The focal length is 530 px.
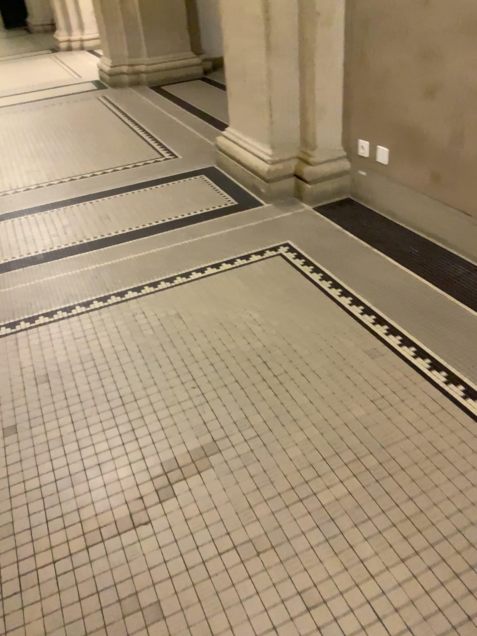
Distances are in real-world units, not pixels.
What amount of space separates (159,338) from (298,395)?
2.13 ft

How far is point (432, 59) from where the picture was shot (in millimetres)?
2268

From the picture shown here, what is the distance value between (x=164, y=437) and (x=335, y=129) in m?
2.05

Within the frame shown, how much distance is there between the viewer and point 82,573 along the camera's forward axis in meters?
1.33

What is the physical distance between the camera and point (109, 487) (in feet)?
5.07

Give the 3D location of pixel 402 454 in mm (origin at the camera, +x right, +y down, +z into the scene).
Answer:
(483, 420, 1550)

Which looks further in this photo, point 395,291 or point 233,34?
point 233,34

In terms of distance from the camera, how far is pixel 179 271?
2.58 meters

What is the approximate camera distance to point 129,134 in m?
4.72

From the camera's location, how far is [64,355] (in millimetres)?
2090

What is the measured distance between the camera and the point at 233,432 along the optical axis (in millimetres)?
1681

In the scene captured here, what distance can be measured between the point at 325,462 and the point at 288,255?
4.17ft

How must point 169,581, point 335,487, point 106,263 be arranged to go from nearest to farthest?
point 169,581 → point 335,487 → point 106,263

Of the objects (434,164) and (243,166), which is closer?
(434,164)

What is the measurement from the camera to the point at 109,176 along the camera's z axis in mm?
3824

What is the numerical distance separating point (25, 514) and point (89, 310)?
1035 millimetres

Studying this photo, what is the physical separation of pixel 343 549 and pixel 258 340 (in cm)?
90

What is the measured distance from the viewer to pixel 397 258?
2.50 meters

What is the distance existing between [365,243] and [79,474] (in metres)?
1.74

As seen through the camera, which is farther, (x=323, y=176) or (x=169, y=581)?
(x=323, y=176)

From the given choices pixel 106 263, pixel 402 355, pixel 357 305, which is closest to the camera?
pixel 402 355

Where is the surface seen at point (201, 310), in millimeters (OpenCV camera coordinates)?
(-156, -3, 2279)

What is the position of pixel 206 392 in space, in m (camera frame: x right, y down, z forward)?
(-0.11, 0.28, 1.85)
